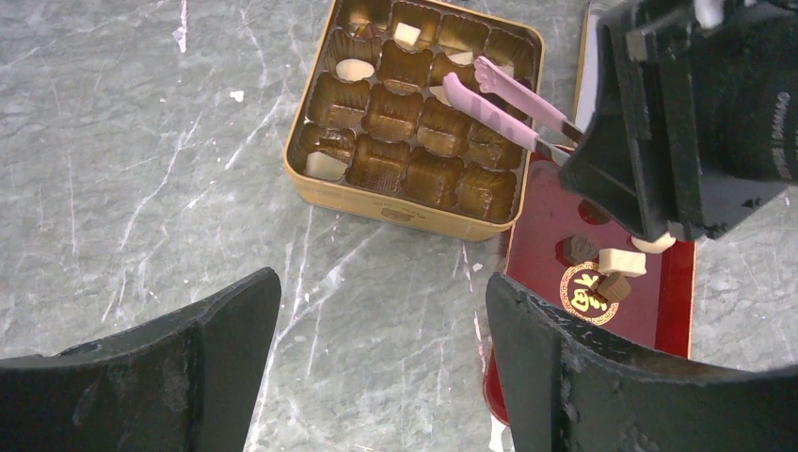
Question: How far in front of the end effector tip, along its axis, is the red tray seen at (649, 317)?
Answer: Looking down the gripper's axis, the fingertips are behind the red tray by 8.5 cm.

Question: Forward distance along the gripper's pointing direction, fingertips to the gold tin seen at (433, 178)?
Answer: The axial distance from the jaws to the gold tin is 17.2 cm.

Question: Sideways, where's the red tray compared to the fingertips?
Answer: I need to move sideways to line up with the red tray, and the move is 22.8 cm to the right.

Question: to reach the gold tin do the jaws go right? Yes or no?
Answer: yes

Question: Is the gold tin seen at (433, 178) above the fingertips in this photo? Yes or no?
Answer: Yes.

